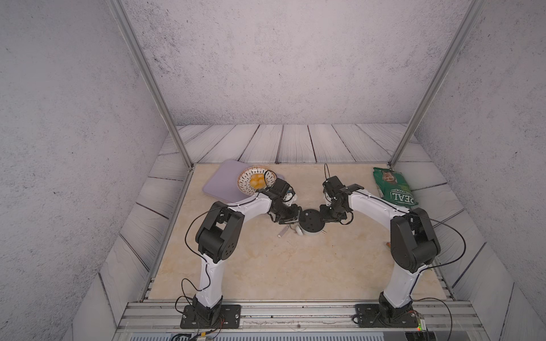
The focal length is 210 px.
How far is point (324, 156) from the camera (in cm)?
123.5
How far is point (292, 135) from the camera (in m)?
1.123
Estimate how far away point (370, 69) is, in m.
0.886
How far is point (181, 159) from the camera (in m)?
1.205
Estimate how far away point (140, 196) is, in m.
0.837
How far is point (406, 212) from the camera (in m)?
0.524
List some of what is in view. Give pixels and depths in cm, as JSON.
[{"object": "green snack bag", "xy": [394, 188], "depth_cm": 106.0}]
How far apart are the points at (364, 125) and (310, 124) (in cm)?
27.7
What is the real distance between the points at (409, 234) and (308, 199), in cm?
60.4
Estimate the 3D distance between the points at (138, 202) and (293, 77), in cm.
79.8
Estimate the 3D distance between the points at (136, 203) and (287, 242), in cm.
61.4
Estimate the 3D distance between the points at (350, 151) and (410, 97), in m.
0.375
